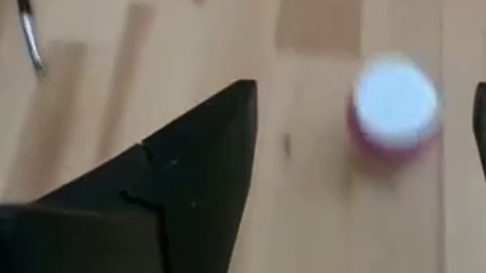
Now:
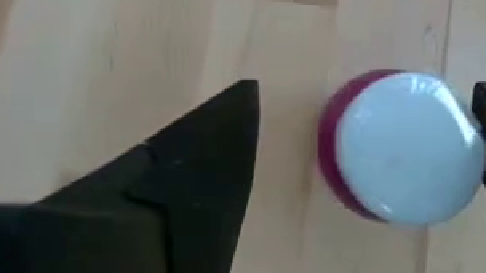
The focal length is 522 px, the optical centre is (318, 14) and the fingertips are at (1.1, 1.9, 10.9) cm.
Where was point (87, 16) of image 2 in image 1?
[185, 79]
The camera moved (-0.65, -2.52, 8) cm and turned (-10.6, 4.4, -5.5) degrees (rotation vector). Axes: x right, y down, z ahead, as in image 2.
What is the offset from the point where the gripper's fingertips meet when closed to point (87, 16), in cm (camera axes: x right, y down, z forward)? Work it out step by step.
In image 1: (185, 79)
Lens distortion: small
Corrected for the turn = (185, 79) rotated by (10.6, -4.4, 5.5) degrees = (141, -33)
Parallax in x = 141 − 87 = 54 px
Pixels from centre = 141 − 318 = -177 px
Depth = (focal length × move right − pixels from centre × move ahead) ÷ parallax = (522 × (-0.65) − (-177) × 8) ÷ 54 = (-339.3 − (-1416)) ÷ 54 = 1076.7 ÷ 54 = 19.9 cm
Right of the camera = (x − centre x) × depth ÷ focal length = (87 − 318) × 19.9 ÷ 522 = -8.8 cm
Down from the camera = (y − centre y) × depth ÷ focal length = (16 − 14) × 19.9 ÷ 522 = 0.1 cm
Offset = (right, down, depth) − fingertips = (-8.8, 0.1, 19.9) − (1.1, 1.9, 10.9) = (-9.9, -1.8, 9.0) cm
Between the fingers? no
